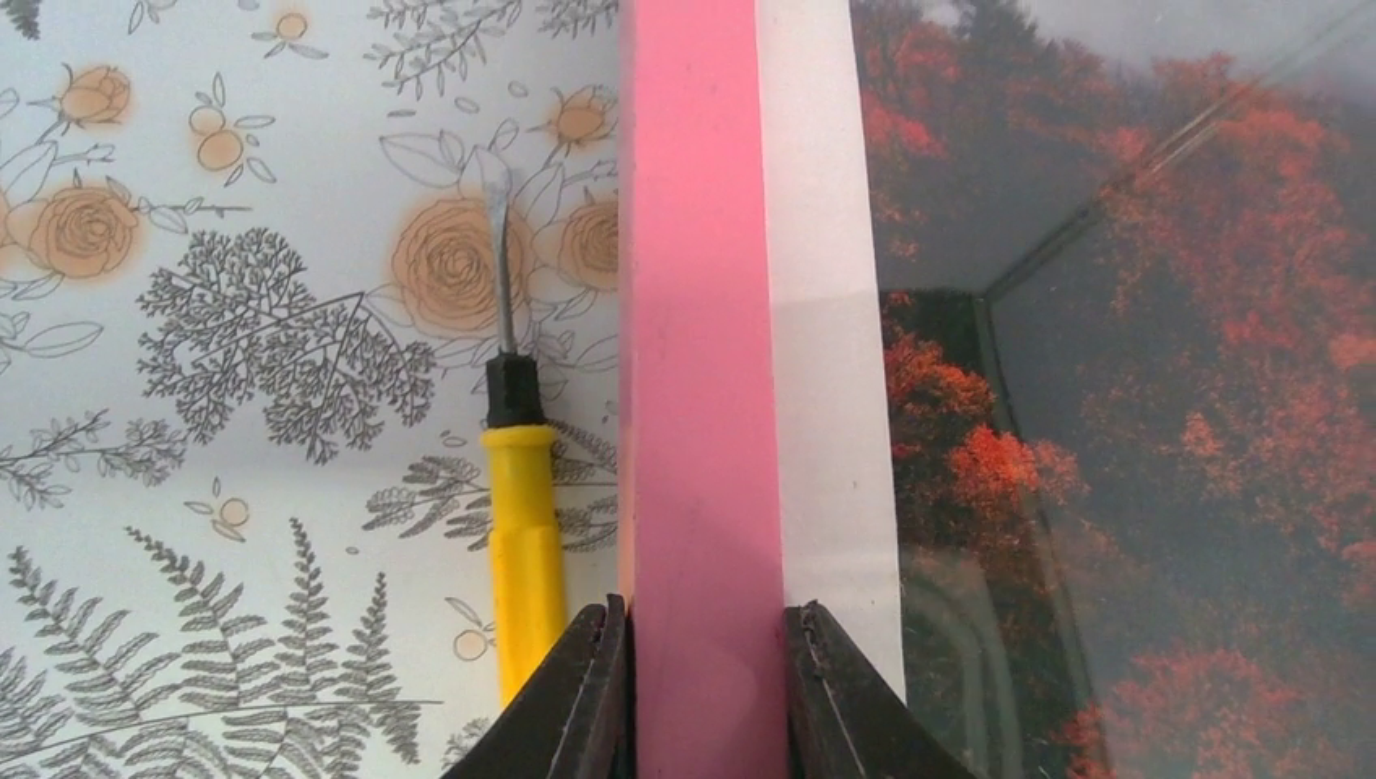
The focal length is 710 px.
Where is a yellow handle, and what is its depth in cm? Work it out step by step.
Location: (528, 552)
Opposite edges: (491, 567), (561, 562)
Size in the image = sqrt((561 - 491)**2 + (567 - 562)**2) = 70 px
Physical size ~ 1.7 cm
Depth = focal length * physical size / size in the image = 710 * 1.7 / 70 = 17.2 cm
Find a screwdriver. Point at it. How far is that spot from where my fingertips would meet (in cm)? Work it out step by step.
Where the fingertips would meet: at (704, 641), depth ~ 9.5 cm
Screwdriver: at (518, 437), depth ~ 17.6 cm
Forward = object depth - fingertip depth = 17.6 - 9.5 = 8.1 cm
Right of the fingertips ~ -4.5 cm
Down from the fingertips ~ -2.2 cm
Total distance = sqrt(forward**2 + right**2 + down**2) = sqrt(8.1**2 + (-4.5)**2 + (-2.2)**2) = 9.5 cm
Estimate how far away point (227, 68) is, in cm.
20.2
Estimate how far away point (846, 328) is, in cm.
18.4
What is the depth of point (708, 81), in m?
0.095
